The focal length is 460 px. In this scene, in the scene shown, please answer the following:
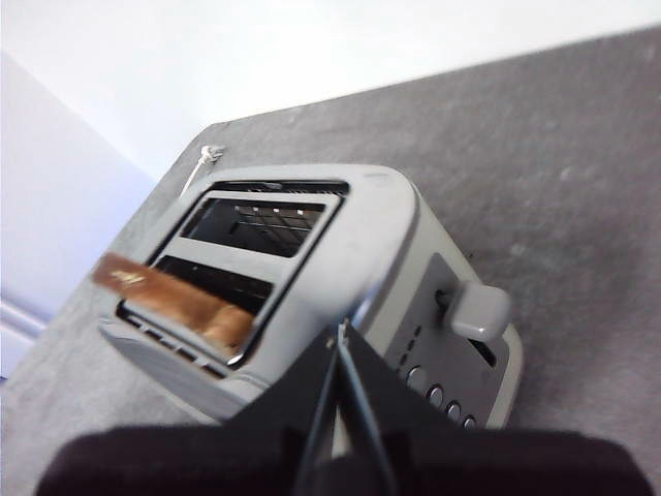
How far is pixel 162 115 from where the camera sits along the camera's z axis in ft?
3.47

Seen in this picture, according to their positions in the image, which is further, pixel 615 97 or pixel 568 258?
pixel 615 97

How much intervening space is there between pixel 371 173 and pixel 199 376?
135 mm

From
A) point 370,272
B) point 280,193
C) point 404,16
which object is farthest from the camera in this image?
point 404,16

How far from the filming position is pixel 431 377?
22.9 cm

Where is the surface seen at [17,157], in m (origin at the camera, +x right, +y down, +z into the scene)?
(-0.808, -0.223, 1.174)

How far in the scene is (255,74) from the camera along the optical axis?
792 millimetres

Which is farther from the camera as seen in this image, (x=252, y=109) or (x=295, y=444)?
(x=252, y=109)

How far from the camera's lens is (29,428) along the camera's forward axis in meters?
0.67

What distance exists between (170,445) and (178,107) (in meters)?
1.05

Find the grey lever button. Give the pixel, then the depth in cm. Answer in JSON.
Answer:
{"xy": [477, 308], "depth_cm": 21.6}

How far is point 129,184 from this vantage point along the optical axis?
1.36 m

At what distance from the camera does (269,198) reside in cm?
29.4

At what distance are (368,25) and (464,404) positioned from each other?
0.51 m

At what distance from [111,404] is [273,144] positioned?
45.7 centimetres

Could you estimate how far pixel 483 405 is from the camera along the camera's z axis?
0.875ft

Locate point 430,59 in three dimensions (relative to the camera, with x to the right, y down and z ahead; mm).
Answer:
(118, -243, 606)

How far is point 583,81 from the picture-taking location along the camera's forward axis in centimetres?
46.3
